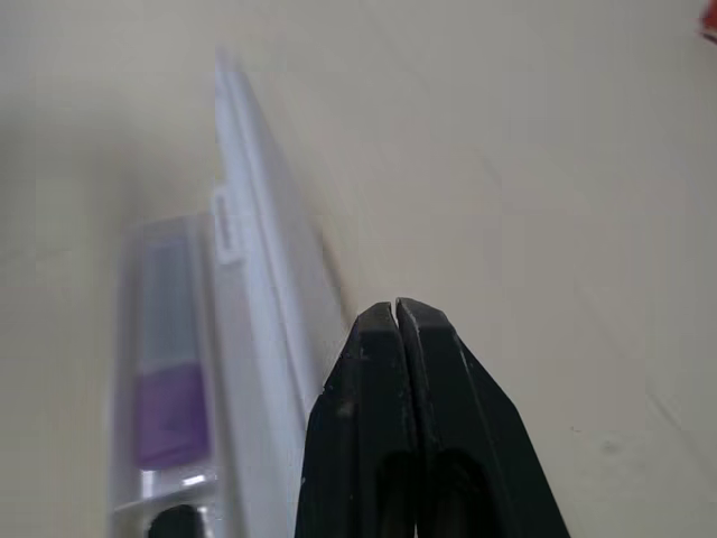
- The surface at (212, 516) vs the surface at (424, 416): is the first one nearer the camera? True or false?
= False.
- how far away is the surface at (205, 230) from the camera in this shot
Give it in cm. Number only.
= 25
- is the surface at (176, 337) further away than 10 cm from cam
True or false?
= True.
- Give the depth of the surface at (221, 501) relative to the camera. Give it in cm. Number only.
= 17
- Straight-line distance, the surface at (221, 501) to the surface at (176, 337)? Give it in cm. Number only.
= 8
